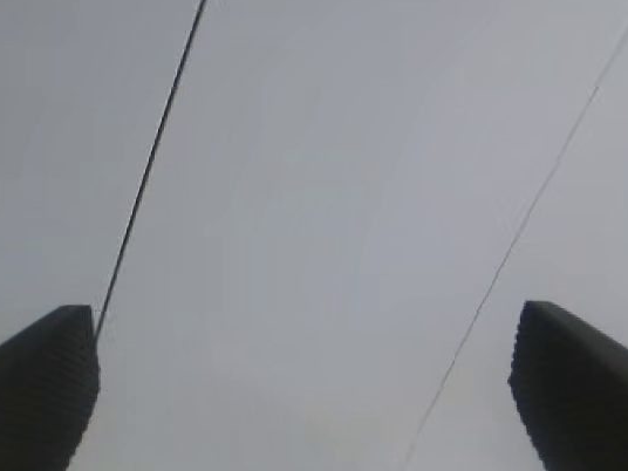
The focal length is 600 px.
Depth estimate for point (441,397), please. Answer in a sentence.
In this image, the depth of point (441,397) is roughly 63.2cm.
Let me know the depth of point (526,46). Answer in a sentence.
Point (526,46) lies at roughly 52.0cm from the camera.
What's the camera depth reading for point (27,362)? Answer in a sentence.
The camera's distance to point (27,362) comes out to 9.6cm.
